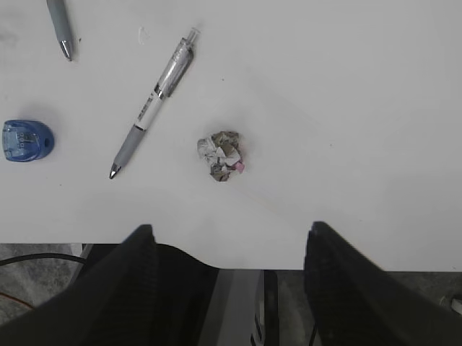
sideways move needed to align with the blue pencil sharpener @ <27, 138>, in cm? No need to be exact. Left 17 centimeters
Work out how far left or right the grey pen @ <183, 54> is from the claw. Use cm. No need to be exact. Left 3 centimeters
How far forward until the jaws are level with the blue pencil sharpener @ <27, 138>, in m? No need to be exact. 0.20 meters
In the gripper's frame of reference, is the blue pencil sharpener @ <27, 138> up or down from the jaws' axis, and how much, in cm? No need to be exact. Down 4 centimeters
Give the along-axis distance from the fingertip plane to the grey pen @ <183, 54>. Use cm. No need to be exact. 20 centimeters
